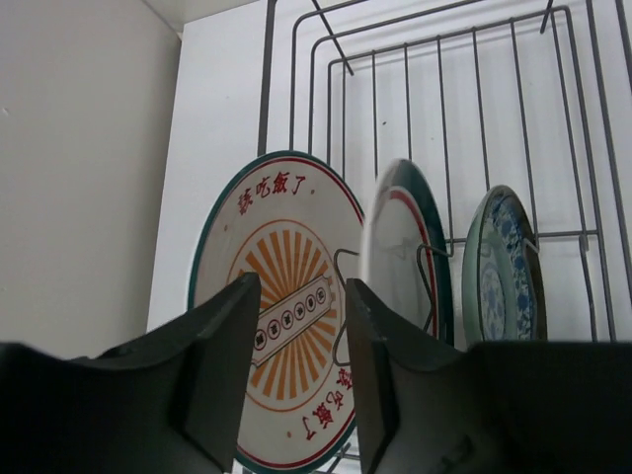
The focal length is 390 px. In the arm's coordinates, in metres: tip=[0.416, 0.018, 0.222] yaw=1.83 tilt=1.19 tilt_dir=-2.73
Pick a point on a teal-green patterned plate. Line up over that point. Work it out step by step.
Teal-green patterned plate: at (501, 272)
Spot straight below the gripper: (394, 320)
Error right in the picture ≈ 0.084 m
Error up in the picture ≈ 0.026 m
Picture right, in the arm's axes = (cos(yaw), sin(yaw)) = (cos(1.83), sin(1.83)) = (-0.256, 0.967)
Picture up, in the arm's axes = (-sin(yaw), cos(yaw)) = (-0.967, -0.256)
Move = error right * picture right + error up * picture up = 0.084 * (-0.256, 0.967) + 0.026 * (-0.967, -0.256) = (-0.047, 0.075) m
Goal = tip + move = (0.416, 0.018) + (-0.047, 0.075) = (0.369, 0.093) m
Length of the move = sqrt((-0.047)^2 + 0.075^2) = 0.089 m
Lined up before the move (within 0.02 m)? 0.089 >= 0.02, so no
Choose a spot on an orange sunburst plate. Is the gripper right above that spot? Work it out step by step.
Orange sunburst plate: at (282, 285)
Spot straight below the gripper: (394, 320)
Error right in the picture ≈ -0.052 m
Error up in the picture ≈ 0.015 m
Picture right, in the arm's axes = (cos(yaw), sin(yaw)) = (cos(1.83), sin(1.83)) = (-0.256, 0.967)
Picture up, in the arm's axes = (-sin(yaw), cos(yaw)) = (-0.967, -0.256)
Move = error right * picture right + error up * picture up = -0.052 * (-0.256, 0.967) + 0.015 * (-0.967, -0.256) = (-0.001, -0.054) m
Goal = tip + move = (0.416, 0.018) + (-0.001, -0.054) = (0.415, -0.036) m
Length of the move = sqrt((-0.001)^2 + (-0.054)^2) = 0.054 m
Lined up (within 0.02 m)? 0.054 >= 0.02, so no
